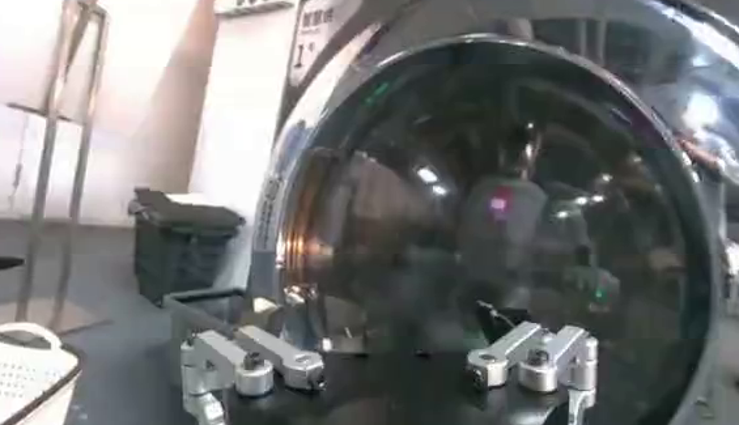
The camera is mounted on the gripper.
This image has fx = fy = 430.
**Question:** Depth to point (419,30), please. Answer in metres.
**Answer:** approx. 0.443m

**Question:** camera to point (149,382) distance pls
Answer in metres.
**Answer:** approx. 1.120m

**Question:** Compute the depth of point (399,42) in camera coordinates. Answer in metres.
**Answer:** approx. 0.452m

**Question:** Using depth, how far is point (149,382) from point (107,280)? Answer in metres.
**Answer:** approx. 1.031m

**Question:** What's the range from the camera to point (339,276)? Answer in metres.
**Answer:** approx. 0.545m

**Question:** What is the depth value of point (83,264)? Answer in metres.
**Answer:** approx. 2.089m

